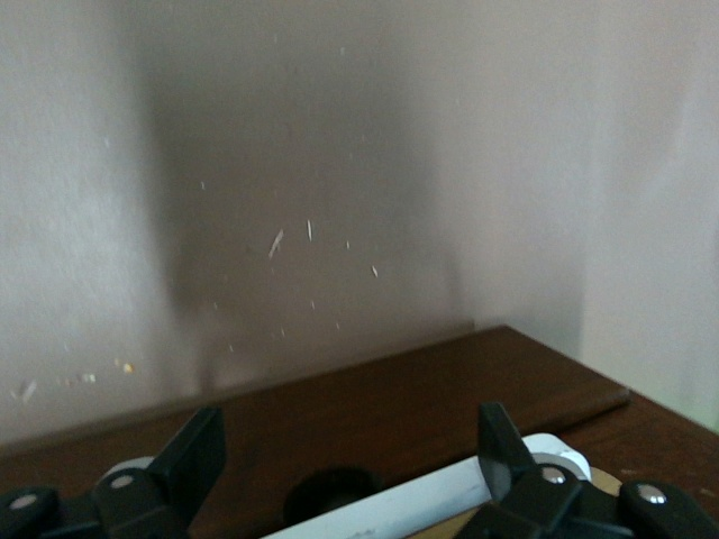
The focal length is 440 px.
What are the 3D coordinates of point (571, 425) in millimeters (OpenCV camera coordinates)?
(106, 77, 220)

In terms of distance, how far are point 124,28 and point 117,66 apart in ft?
0.06

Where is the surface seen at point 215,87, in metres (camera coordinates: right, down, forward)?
(-0.076, -0.096, 0.222)

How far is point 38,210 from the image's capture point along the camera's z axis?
0.21 meters

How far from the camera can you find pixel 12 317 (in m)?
0.21

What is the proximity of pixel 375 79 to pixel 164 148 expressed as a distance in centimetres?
12.3

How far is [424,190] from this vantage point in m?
0.28

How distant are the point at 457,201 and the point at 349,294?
95 millimetres

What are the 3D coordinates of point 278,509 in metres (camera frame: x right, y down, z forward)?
(-0.035, 0.096, 0.177)

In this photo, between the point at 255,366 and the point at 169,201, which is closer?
the point at 169,201

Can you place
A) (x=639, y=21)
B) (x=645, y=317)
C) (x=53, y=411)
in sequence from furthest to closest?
(x=645, y=317) > (x=639, y=21) > (x=53, y=411)

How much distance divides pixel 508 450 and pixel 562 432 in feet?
0.38

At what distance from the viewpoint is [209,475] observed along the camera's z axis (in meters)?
0.14

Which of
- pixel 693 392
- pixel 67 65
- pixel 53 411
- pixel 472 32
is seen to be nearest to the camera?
pixel 67 65

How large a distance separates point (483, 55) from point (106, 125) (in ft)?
0.72

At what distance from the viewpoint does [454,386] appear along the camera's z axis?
0.824 feet

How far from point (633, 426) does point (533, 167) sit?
0.576 feet

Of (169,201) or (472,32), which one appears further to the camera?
(472,32)

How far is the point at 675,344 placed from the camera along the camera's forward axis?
1.338 ft

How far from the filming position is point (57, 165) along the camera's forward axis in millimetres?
205

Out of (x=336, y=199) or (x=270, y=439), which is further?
(x=336, y=199)

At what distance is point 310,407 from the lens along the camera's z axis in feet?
0.80

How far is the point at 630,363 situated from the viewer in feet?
1.28
